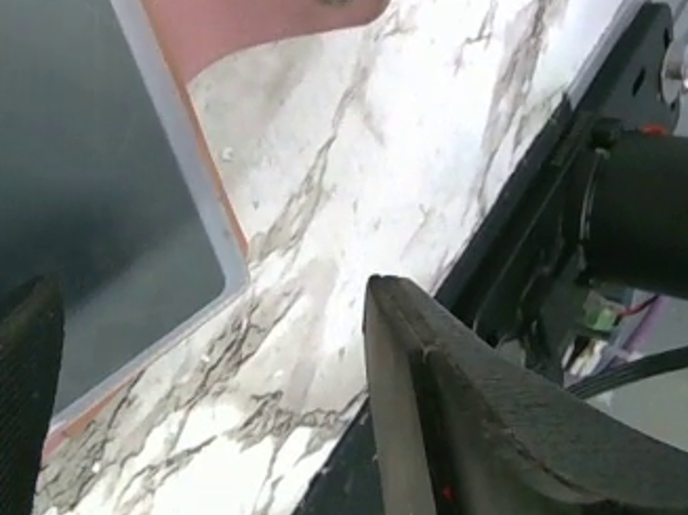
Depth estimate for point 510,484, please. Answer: approx. 7.4cm
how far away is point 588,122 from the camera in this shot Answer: approx. 36.4cm
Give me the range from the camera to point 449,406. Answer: approx. 9.4cm
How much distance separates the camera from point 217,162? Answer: approx. 20.4cm
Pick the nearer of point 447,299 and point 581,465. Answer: point 581,465
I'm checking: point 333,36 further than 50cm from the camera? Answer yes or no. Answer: no
